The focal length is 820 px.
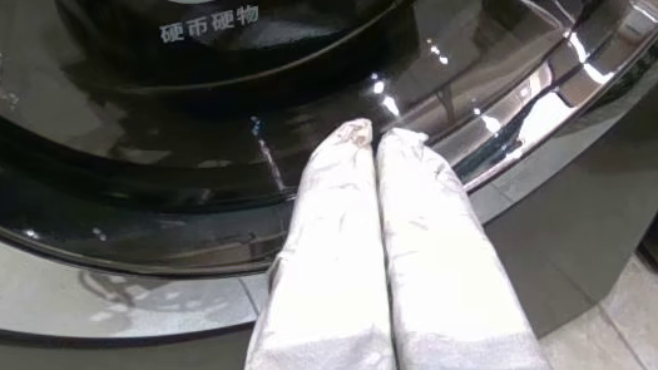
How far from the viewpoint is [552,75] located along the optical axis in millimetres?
453

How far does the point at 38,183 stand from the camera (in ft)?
1.137

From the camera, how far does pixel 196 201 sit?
1.318 ft

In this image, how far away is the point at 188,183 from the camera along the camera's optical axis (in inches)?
15.55

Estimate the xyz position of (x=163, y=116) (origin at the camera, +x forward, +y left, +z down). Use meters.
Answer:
(0.361, 0.073, -0.030)

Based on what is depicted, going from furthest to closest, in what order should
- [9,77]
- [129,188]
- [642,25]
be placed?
[642,25]
[129,188]
[9,77]

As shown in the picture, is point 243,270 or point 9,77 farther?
point 243,270

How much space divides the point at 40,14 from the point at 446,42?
19.4 cm

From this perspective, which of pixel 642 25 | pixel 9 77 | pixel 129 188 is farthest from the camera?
pixel 642 25

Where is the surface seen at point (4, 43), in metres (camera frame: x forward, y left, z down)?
(0.297, 0.119, -0.052)

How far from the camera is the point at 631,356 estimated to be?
0.825 meters

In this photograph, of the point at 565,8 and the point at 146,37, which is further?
the point at 565,8

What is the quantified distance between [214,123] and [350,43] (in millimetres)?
72

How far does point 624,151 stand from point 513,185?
14.1 cm

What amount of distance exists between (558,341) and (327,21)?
583 millimetres

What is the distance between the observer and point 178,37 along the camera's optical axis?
0.324 metres

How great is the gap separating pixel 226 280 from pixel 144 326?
5.2cm

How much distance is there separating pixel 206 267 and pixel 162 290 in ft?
0.085

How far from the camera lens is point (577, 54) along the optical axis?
452 millimetres

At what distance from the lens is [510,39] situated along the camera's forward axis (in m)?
0.423

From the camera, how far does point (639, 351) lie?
82.9cm

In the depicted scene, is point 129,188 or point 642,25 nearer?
point 129,188

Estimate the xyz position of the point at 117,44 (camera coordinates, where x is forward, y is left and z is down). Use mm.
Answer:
(318, 83, -55)
